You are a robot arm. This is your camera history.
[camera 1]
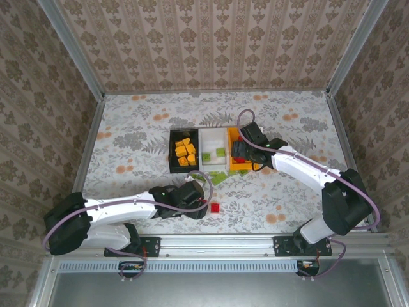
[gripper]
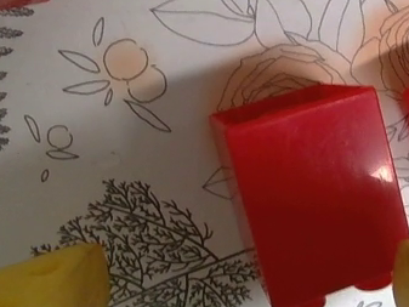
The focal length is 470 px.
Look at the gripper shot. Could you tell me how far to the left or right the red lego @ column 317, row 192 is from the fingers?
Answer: 1.3 cm right
